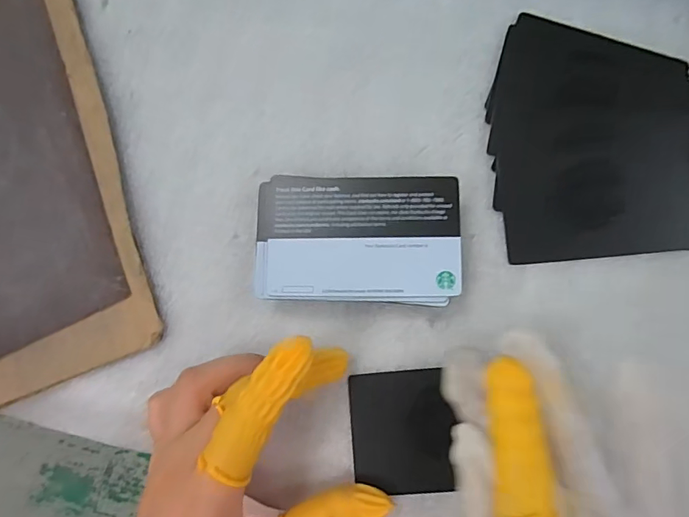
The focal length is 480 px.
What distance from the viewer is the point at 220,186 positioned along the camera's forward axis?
24.5cm

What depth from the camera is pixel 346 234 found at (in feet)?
0.70

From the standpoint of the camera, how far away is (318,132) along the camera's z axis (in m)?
0.25

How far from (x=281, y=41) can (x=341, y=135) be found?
0.207 ft

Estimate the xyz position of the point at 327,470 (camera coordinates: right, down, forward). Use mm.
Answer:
(-8, 98, 221)

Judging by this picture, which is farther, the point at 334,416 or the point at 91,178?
the point at 91,178

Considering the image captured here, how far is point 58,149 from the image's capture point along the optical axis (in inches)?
9.68

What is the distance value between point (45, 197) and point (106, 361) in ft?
0.28

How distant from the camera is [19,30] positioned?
256mm

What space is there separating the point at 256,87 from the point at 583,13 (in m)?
0.17

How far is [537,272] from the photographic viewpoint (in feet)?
0.73

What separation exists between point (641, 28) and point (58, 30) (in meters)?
0.30

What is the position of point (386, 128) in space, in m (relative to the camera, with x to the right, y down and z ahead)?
(0.021, -0.065, 0.241)

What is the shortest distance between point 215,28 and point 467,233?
0.17m

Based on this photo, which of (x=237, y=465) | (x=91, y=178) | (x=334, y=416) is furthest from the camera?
(x=91, y=178)

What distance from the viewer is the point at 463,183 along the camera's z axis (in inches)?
9.10

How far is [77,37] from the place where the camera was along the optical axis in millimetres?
255

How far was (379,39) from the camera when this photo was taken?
0.25 m

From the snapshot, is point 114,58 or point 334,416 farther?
point 114,58

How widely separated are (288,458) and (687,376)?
0.18 m

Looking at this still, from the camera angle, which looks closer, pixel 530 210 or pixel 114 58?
pixel 530 210

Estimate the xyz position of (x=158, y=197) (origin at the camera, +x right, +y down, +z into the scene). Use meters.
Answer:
(-0.094, -0.031, 0.245)

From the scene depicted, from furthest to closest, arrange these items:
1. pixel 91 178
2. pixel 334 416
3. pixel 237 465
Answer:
1. pixel 91 178
2. pixel 334 416
3. pixel 237 465
